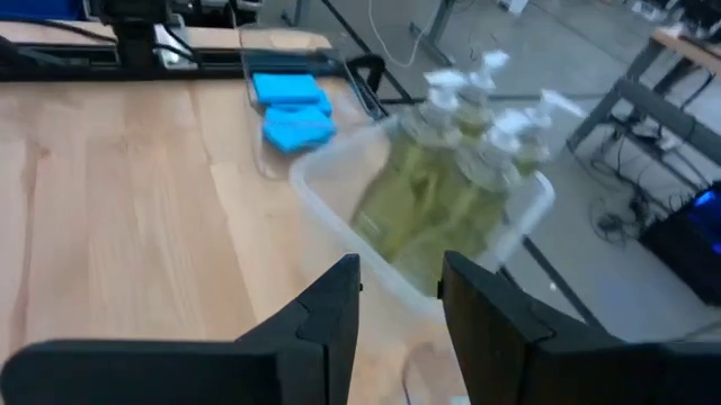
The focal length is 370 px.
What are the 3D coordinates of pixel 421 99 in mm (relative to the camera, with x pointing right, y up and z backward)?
(439, 768, -2631)

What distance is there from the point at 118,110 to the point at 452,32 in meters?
3.75

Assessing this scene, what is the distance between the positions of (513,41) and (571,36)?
129.4 cm

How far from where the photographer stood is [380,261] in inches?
11.26

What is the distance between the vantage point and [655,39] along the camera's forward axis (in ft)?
7.00

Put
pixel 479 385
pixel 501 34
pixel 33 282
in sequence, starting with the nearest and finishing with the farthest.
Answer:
pixel 479 385
pixel 33 282
pixel 501 34

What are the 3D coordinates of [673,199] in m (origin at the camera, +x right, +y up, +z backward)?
(1.906, 0.035, -2.197)

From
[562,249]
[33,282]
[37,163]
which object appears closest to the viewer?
[33,282]

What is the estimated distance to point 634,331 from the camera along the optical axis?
159.1cm

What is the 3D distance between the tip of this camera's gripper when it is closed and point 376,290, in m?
0.23

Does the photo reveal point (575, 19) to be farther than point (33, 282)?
Yes

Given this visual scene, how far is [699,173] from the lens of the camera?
213.3 centimetres

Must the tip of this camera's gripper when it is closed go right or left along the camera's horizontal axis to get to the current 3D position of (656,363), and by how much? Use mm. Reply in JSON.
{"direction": "right", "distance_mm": 19}

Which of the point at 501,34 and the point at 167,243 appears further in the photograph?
the point at 501,34

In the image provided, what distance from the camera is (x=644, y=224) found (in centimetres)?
211.6

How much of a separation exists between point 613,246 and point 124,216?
7.439 feet

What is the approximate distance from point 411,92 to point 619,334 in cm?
193.1

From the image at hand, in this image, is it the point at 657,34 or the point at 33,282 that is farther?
the point at 657,34

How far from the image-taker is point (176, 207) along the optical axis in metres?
0.44

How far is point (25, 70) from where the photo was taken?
0.51m

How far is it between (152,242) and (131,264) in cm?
3.3

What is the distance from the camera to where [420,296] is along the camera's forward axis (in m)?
0.27

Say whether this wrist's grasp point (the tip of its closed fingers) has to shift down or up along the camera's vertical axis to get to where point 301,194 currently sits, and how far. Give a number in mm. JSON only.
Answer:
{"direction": "up", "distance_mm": 28}

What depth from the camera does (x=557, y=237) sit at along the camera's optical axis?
1.90 meters

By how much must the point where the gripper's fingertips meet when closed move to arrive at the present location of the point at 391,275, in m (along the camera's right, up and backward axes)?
(0.013, -0.035, -0.171)

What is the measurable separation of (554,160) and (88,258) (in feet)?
8.70

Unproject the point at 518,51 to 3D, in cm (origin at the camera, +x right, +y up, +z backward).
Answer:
(164.8, 161.7, -377.8)
